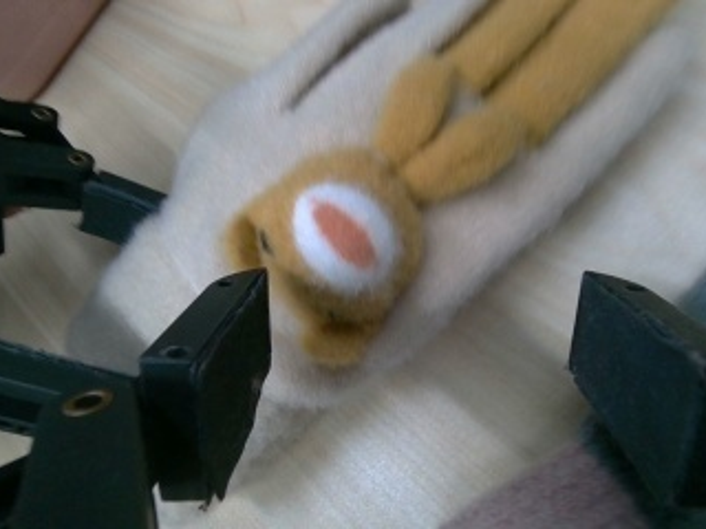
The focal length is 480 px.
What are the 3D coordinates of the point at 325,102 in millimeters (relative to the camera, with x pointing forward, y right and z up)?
(129, -7, 44)

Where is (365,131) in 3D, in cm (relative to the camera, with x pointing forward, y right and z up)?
(12.2, 0.3, 3.4)

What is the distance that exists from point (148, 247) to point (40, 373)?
4.0 cm

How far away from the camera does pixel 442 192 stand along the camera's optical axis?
0.377 feet

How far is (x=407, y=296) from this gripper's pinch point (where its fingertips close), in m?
0.006

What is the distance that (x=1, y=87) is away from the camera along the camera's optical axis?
23.3cm

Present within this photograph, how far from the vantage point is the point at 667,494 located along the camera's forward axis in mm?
68

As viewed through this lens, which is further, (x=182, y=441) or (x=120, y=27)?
(x=120, y=27)

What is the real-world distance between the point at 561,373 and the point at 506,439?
0.072ft

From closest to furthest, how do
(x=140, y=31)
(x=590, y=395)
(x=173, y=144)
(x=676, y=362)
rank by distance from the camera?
(x=676, y=362)
(x=590, y=395)
(x=173, y=144)
(x=140, y=31)

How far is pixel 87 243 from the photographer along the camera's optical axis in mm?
210

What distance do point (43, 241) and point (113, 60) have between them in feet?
0.304

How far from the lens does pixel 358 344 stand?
0.117 meters

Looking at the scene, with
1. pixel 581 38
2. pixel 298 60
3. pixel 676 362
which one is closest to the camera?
pixel 676 362

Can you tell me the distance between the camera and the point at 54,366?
105 millimetres

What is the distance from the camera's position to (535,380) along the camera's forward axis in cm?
12.2

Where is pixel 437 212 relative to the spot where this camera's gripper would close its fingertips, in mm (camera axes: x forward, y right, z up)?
(5, 7, 19)

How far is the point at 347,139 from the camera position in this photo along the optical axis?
0.123 meters

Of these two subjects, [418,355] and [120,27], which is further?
[120,27]

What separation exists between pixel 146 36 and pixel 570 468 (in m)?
0.246

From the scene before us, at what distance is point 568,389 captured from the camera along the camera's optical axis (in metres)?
0.118

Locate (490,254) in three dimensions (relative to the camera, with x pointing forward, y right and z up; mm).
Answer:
(119, 35, 3)

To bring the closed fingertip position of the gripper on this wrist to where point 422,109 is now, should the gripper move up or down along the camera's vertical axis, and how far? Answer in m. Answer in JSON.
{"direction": "up", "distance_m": 0.044}

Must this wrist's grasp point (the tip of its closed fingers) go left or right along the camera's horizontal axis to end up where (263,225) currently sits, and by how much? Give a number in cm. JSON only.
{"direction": "left", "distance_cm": 3.3}

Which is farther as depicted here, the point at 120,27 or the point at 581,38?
the point at 120,27

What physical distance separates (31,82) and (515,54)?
23.4 centimetres

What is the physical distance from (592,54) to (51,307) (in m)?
0.220
